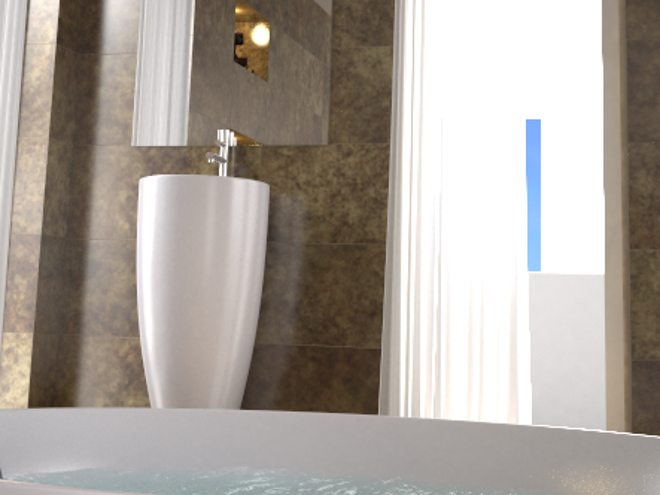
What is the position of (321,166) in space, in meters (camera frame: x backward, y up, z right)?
(-4.66, 0.30, -0.03)

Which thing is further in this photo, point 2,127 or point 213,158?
point 213,158

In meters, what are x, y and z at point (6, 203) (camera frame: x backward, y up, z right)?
(-4.34, 0.15, -1.09)

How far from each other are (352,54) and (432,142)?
458 mm

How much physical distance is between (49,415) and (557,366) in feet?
14.6

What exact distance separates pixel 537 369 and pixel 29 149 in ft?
10.8

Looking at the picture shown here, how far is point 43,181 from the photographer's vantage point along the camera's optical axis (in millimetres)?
4725

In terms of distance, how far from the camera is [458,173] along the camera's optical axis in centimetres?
450

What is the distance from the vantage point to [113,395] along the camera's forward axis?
480 cm

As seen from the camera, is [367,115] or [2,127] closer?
[2,127]

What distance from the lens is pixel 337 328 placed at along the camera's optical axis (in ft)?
15.1

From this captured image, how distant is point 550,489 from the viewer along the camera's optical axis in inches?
115

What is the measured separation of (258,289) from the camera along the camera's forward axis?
14.6 feet

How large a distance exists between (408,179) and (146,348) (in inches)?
42.1

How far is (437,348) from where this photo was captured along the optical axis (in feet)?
14.6

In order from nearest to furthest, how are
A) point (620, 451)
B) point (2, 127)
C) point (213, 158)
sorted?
point (620, 451) → point (2, 127) → point (213, 158)

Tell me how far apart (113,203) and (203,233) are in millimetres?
695

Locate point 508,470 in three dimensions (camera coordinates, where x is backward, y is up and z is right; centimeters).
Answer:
(-300, -49, 40)

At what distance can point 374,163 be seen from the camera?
4612 mm

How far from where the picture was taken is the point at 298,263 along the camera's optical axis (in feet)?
15.3

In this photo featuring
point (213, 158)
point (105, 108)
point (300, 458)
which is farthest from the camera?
point (105, 108)

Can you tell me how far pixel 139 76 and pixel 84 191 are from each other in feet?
1.59

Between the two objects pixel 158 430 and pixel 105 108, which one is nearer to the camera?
pixel 158 430
